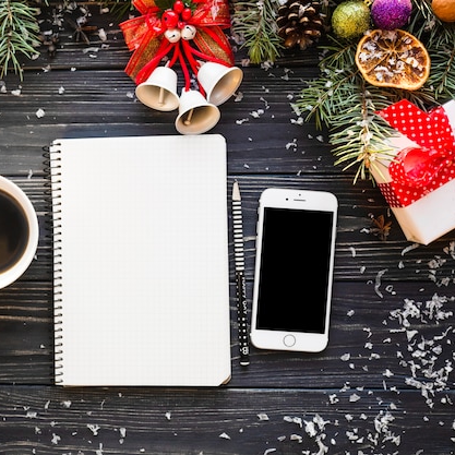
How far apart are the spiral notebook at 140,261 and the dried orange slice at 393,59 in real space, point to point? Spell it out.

Two hundred sixty-nine millimetres.

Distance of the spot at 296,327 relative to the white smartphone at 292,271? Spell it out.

Forty-eight millimetres.

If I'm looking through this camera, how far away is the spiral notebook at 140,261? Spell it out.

Eight hundred thirty-four millimetres.

